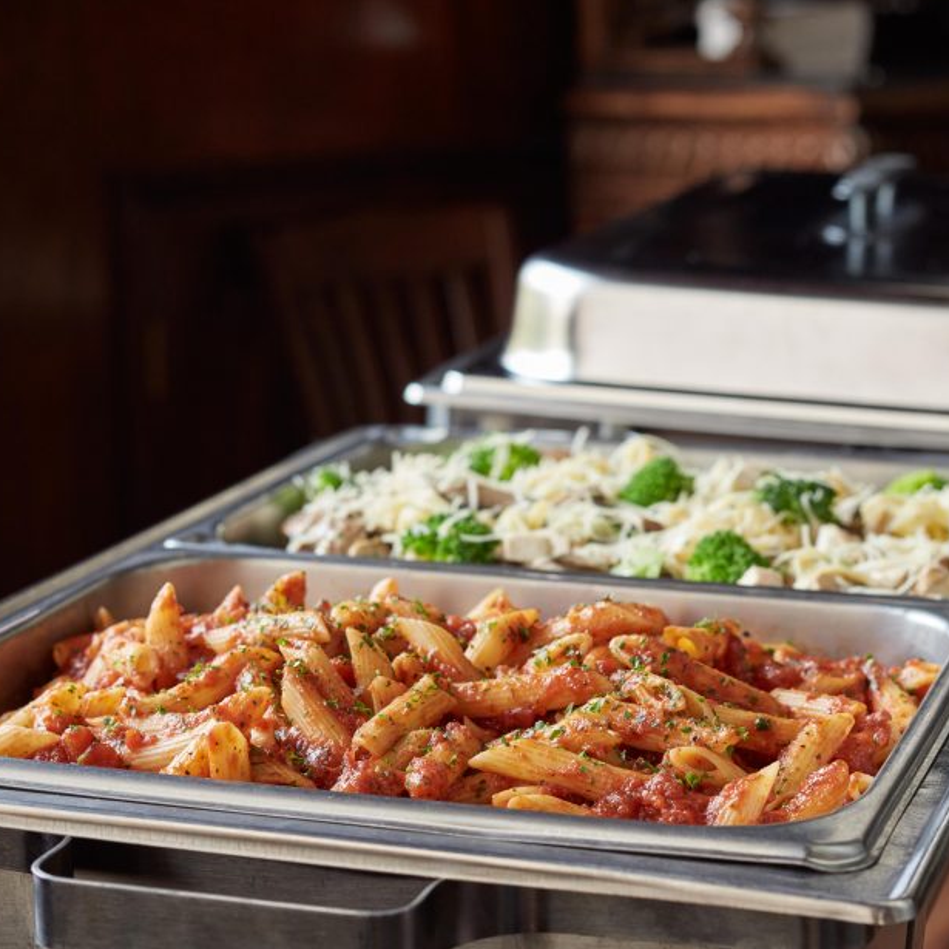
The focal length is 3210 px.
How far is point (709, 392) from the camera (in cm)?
145.5
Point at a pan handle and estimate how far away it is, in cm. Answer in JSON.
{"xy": [249, 912], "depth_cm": 89.9}
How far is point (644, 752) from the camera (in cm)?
102.1
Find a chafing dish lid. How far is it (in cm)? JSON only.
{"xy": [846, 289], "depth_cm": 145.4}
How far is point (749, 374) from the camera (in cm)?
145.8
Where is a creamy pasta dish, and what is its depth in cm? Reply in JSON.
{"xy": [661, 520], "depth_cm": 129.0}
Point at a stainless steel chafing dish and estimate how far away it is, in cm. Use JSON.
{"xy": [874, 471], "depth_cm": 137.8}
